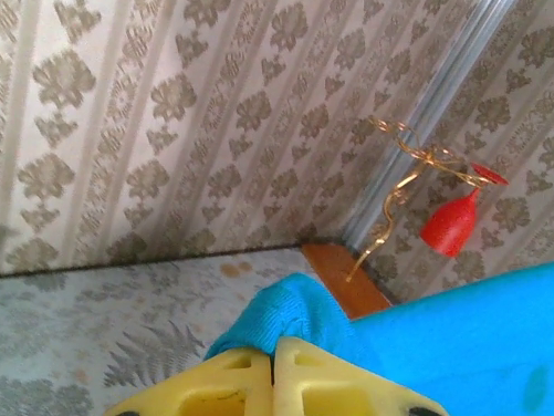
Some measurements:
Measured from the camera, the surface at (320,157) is 0.84 meters away.
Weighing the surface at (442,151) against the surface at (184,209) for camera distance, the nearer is the surface at (184,209).
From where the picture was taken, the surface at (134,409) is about 0.06 meters away.
